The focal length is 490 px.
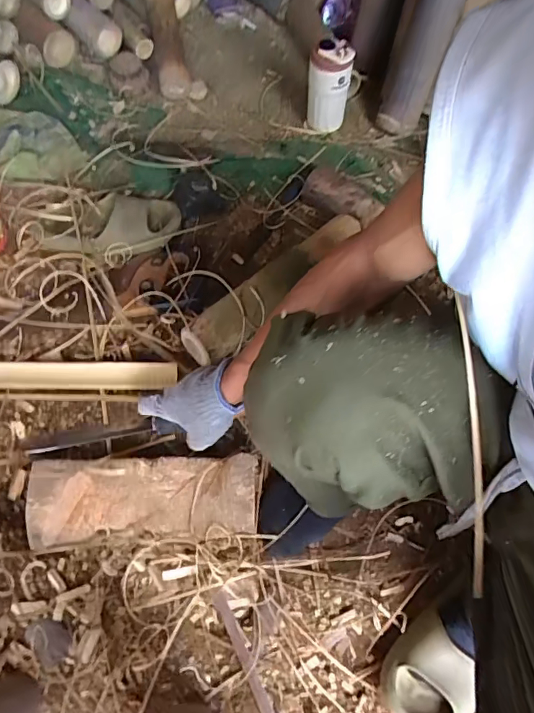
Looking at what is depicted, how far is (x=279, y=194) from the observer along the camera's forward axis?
90.5 centimetres

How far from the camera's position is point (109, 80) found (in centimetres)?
101.0

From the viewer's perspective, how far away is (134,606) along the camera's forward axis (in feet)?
2.040

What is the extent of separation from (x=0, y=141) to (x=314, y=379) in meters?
0.847

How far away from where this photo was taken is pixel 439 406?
34.6cm

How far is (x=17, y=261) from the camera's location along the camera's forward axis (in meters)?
0.806

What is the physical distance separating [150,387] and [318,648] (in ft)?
1.356

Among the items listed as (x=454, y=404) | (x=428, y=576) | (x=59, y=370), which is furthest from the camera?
(x=59, y=370)

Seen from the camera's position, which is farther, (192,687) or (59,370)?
(59,370)

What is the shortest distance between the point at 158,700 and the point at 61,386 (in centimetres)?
42.8

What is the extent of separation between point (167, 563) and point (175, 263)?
0.465m

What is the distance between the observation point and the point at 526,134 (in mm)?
256

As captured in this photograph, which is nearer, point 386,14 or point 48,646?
point 48,646

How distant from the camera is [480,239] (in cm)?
30.6

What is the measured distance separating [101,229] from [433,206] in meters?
0.649

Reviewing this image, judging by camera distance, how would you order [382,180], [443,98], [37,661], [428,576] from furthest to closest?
[382,180] → [428,576] → [37,661] → [443,98]

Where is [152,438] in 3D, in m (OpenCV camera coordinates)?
(-0.166, 0.119, 0.711)

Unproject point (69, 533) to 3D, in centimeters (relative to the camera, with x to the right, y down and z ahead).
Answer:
(-25.6, 22.9, 63.3)

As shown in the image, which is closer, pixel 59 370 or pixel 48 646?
pixel 48 646

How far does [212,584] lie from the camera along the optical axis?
627 millimetres

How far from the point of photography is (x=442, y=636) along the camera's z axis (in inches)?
23.38

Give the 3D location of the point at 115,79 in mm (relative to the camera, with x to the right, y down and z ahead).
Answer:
(-310, -567, 1002)

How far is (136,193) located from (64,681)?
72.6cm
